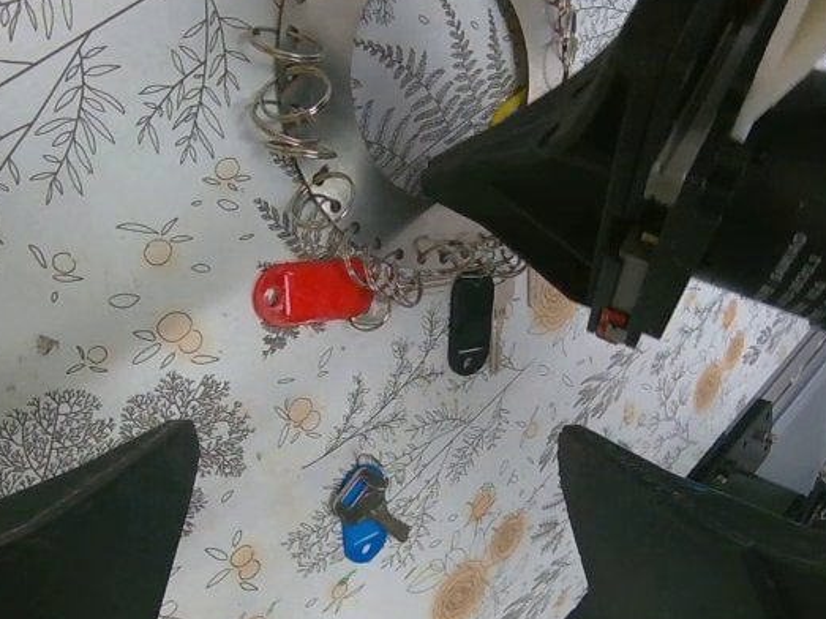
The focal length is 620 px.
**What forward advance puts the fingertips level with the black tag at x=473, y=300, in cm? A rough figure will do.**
Around 11 cm to go.

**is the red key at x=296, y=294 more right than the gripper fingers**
No.

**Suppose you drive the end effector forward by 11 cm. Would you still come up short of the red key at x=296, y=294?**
No.

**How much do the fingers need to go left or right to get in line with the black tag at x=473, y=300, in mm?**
That's 41 mm right.

